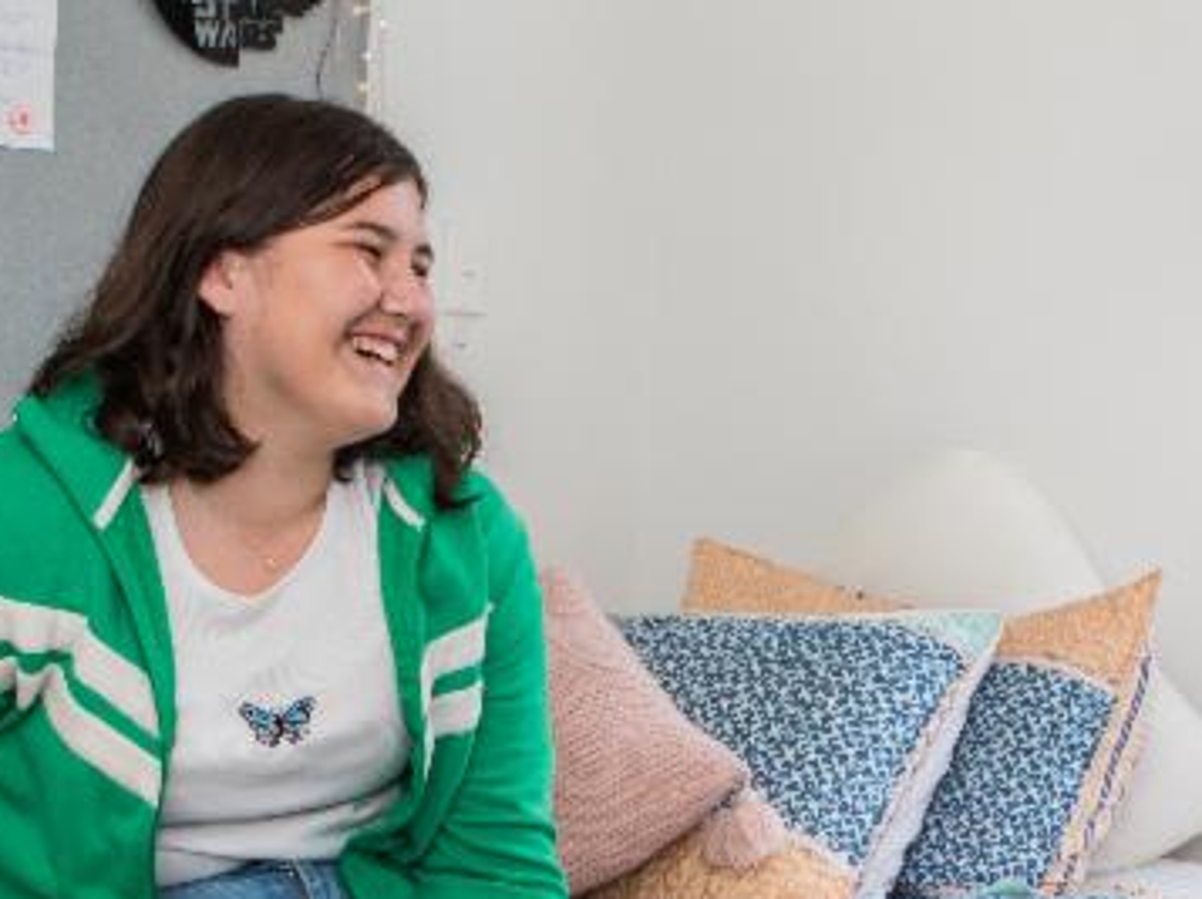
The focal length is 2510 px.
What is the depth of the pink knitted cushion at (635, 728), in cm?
236.3
